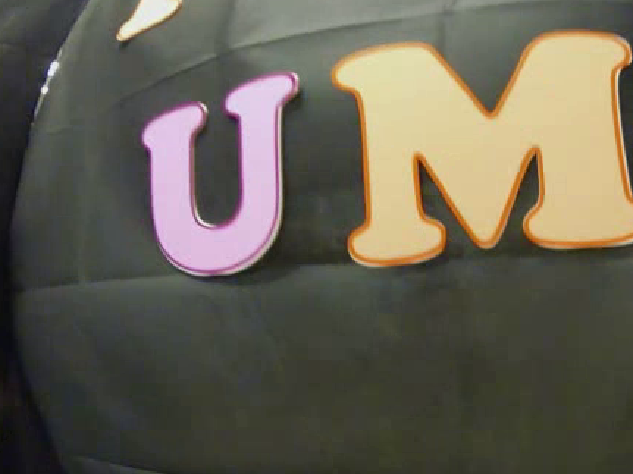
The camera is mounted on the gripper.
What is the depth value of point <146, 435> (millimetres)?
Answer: Estimated at 742 mm.
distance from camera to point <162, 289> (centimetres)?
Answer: 73.8 cm from the camera.
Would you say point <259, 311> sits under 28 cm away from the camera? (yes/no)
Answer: no
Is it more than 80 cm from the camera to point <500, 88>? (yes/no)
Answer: no
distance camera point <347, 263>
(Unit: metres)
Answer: Roughly 0.600 m.
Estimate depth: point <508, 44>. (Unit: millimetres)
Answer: About 544 mm.
